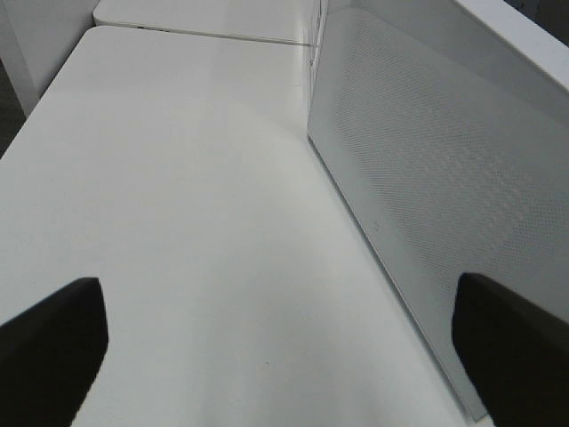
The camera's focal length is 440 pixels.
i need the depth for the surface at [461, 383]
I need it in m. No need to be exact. Its depth is about 0.36 m.
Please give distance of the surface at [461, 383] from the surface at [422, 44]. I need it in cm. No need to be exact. ~27 cm
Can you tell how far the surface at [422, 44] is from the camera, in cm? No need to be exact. The camera is 32 cm from the surface at [422, 44].
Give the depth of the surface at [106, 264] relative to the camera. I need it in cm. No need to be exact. 42 cm from the camera.
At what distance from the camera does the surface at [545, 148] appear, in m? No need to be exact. Close to 0.24 m.
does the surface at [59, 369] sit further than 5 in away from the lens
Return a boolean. false
